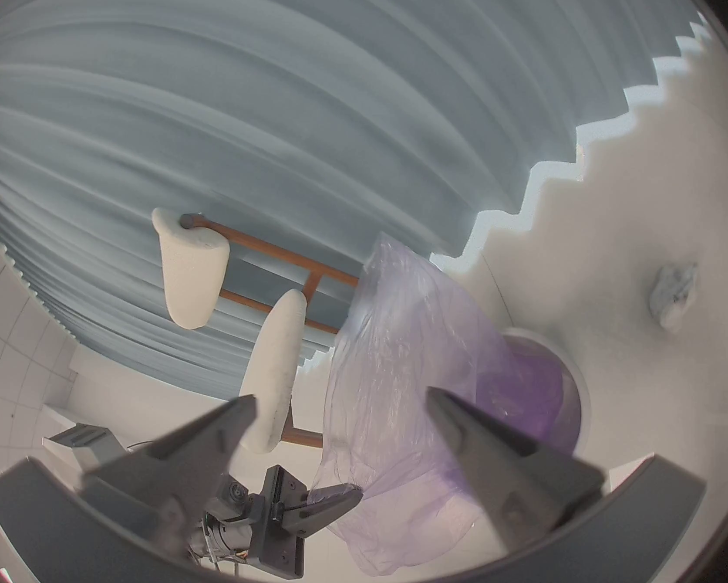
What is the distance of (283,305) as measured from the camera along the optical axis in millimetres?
487

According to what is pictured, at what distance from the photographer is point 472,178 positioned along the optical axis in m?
0.492

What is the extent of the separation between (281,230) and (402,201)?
31.5cm

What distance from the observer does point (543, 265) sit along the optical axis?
46.9 cm

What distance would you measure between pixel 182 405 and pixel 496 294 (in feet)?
12.853

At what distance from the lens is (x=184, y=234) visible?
32.3 cm

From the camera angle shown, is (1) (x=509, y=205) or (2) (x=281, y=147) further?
(1) (x=509, y=205)

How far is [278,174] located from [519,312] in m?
0.683

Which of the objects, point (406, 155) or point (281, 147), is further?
point (406, 155)

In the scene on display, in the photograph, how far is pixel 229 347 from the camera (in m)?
1.229

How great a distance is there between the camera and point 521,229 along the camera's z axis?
0.549 m

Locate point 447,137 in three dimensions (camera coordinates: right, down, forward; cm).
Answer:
(17.1, -30.3, 38.6)

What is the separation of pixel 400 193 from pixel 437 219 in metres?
0.137

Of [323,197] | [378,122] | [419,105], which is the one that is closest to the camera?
[419,105]

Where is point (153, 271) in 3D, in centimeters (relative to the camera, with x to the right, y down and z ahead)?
(-82.3, -7.4, 67.0)

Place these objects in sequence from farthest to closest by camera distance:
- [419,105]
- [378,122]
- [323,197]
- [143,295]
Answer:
[143,295] → [323,197] → [378,122] → [419,105]

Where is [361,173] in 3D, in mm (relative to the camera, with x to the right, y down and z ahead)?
(-3, -259, 464)

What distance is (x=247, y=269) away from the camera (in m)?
0.715

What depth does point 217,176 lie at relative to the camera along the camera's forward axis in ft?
1.430

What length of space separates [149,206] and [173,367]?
6.828ft

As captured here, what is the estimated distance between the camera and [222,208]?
1.620ft

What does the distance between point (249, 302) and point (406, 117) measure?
729mm

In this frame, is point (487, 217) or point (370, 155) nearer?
point (370, 155)
